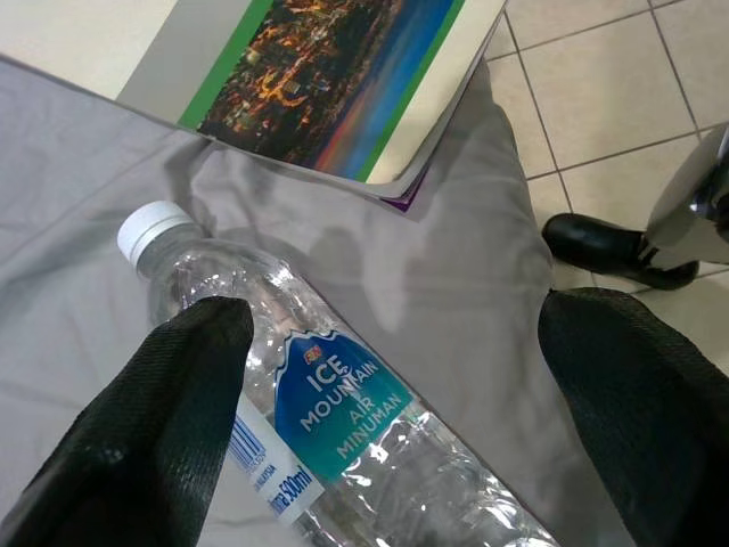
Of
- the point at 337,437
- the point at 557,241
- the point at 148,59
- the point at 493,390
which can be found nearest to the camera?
the point at 337,437

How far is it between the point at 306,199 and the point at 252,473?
100 millimetres

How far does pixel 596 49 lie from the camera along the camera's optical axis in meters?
0.698

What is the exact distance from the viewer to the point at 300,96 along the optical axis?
0.188 meters

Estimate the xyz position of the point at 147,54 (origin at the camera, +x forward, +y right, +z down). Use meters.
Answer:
(0.202, -0.098, -0.097)

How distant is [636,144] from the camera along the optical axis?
0.675m

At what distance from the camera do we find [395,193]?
6.68 inches

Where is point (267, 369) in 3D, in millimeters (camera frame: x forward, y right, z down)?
(147, -33, 31)

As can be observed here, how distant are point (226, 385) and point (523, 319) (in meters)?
0.126

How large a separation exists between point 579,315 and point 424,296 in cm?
8.9

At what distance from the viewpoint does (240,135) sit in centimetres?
18.8

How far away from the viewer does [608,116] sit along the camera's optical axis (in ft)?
2.245

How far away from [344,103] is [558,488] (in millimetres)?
168

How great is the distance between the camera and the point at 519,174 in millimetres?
201

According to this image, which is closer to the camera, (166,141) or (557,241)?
(166,141)

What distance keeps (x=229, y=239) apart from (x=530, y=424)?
0.136 metres

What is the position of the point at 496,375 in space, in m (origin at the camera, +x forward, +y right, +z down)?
(0.171, 0.047, 0.038)

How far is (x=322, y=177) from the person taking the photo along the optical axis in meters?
0.176

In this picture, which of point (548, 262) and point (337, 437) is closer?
point (337, 437)

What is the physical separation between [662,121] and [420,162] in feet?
2.220

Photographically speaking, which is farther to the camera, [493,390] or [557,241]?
[557,241]

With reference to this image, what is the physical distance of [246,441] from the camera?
0.143m

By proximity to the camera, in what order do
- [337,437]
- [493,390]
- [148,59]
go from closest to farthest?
[337,437] < [493,390] < [148,59]
